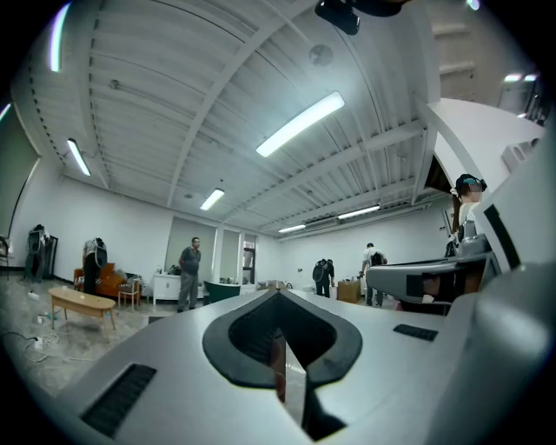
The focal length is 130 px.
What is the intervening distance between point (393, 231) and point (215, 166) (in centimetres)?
546.1

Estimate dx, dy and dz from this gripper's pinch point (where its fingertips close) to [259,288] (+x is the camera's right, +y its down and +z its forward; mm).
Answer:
(-778, 2624, 4915)

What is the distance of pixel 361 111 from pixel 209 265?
535.2 cm

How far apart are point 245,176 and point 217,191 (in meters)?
0.638

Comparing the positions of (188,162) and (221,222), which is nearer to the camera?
(188,162)

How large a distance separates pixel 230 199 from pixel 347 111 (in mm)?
3188

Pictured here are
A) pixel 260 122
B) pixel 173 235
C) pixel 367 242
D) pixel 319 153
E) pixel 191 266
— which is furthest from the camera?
pixel 367 242

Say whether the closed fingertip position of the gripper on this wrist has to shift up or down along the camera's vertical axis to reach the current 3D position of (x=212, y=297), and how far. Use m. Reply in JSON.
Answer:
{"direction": "down", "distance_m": 2.085}

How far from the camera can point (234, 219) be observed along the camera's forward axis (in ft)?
16.094

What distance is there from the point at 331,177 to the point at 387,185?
63.11 inches

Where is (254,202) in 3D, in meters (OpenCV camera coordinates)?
(-0.600, -0.521, 3.346)

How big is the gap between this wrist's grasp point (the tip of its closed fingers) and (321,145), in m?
2.260

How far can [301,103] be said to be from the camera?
1.225 m

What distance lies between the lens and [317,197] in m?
3.416

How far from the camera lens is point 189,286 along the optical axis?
7.800 ft

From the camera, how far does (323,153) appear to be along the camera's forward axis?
1.995m

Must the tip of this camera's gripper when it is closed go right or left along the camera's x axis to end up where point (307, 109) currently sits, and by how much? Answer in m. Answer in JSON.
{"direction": "right", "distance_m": 0.291}

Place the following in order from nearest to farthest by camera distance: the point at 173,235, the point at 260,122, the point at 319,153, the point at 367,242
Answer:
the point at 260,122 → the point at 319,153 → the point at 173,235 → the point at 367,242

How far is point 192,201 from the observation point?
11.251ft

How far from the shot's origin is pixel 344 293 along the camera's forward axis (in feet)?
11.404

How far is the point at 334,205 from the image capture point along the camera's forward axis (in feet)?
11.726

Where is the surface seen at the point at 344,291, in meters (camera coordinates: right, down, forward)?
(2.023, 2.097, 3.487)

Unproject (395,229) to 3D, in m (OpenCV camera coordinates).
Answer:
(3.973, 0.234, 3.558)

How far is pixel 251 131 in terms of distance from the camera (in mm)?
1610

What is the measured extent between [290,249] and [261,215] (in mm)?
2819

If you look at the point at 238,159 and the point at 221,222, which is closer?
the point at 238,159

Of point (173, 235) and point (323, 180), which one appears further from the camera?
point (173, 235)
